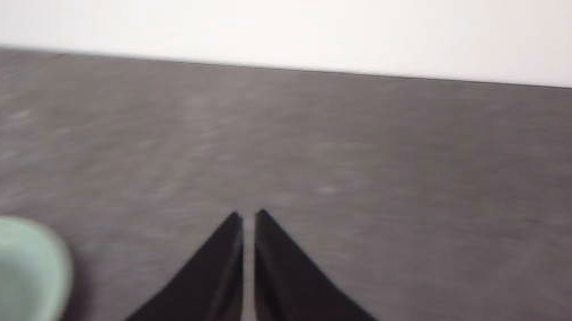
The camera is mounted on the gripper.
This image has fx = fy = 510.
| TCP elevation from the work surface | 10 inches. |
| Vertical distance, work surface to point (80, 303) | 0 inches. |
